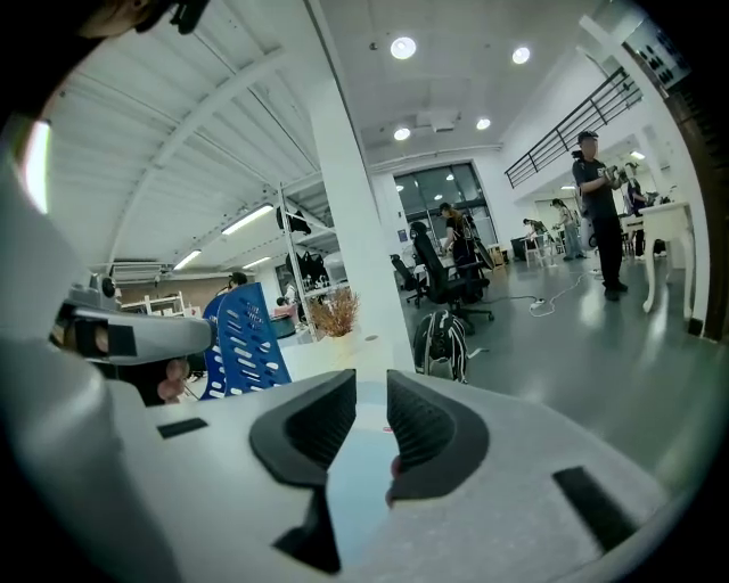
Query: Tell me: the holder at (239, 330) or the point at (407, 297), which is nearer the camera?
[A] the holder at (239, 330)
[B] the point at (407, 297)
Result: A
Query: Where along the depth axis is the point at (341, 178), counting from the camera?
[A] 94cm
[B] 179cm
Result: A
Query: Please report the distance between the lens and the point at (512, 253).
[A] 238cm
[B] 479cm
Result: B
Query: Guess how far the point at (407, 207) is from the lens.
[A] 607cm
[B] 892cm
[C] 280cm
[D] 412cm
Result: A
